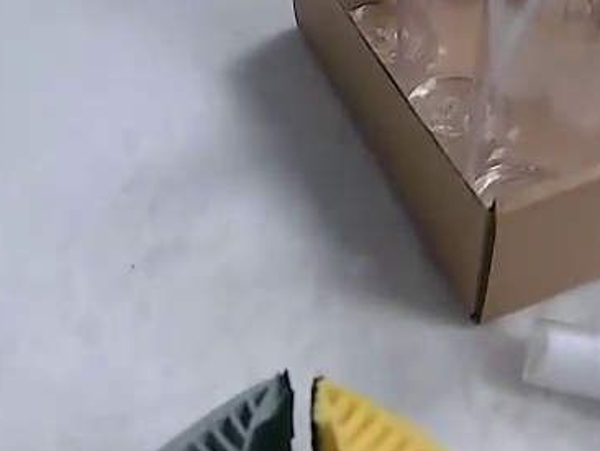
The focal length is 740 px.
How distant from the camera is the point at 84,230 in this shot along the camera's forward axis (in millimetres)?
244

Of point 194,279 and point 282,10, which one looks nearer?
point 194,279

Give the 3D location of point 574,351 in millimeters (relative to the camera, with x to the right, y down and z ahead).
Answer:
(70, 32, 184)

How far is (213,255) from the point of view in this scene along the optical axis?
0.763 ft

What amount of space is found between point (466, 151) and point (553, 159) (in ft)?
0.123

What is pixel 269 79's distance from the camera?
279mm

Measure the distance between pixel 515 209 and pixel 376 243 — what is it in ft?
0.220

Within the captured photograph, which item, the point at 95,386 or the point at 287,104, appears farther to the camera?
the point at 287,104

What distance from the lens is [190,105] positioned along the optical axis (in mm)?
274

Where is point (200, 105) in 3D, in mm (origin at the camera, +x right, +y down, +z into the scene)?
(-36, -43, 274)

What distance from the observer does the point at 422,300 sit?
21.4 centimetres

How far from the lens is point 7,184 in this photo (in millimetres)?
260

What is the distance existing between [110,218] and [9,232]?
3.3 cm

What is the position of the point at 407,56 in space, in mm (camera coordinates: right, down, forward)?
(37, -58, 255)

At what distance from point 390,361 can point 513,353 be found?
3.4 centimetres

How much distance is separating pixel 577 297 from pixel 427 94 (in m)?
0.087

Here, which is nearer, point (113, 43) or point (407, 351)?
point (407, 351)

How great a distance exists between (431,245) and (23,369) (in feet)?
0.406

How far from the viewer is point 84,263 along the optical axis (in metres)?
0.236

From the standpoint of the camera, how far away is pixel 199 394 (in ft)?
0.669

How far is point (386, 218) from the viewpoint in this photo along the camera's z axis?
23.4 centimetres
